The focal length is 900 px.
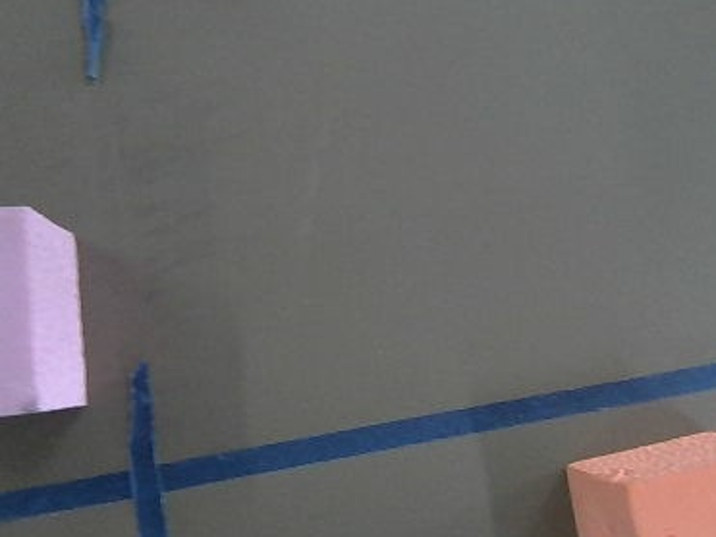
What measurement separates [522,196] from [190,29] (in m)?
0.134

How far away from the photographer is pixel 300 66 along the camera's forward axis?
1.080ft

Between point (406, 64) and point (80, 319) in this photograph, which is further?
point (406, 64)

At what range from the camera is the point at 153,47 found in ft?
1.065

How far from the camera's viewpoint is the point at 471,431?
1.046 feet

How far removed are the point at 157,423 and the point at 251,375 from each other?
0.115ft

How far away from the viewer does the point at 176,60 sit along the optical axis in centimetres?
32.5

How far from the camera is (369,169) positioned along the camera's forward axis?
0.327 metres

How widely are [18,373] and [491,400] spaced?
6.16 inches

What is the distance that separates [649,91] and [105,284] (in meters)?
0.214

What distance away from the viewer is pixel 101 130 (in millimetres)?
319

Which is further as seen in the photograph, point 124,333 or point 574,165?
point 574,165

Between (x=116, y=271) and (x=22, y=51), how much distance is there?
83mm

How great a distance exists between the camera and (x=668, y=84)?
0.343 metres

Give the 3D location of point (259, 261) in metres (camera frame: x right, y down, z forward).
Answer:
(-0.034, -0.002, 0.319)

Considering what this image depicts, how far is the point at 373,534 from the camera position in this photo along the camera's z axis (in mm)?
310

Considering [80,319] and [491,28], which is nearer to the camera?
[80,319]

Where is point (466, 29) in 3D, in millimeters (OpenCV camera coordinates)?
(41, -90, 337)

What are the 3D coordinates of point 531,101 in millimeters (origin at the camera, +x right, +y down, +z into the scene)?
(66, -63, 336)

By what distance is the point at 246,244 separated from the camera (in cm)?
31.9

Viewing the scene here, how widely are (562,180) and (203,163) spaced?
0.132 metres
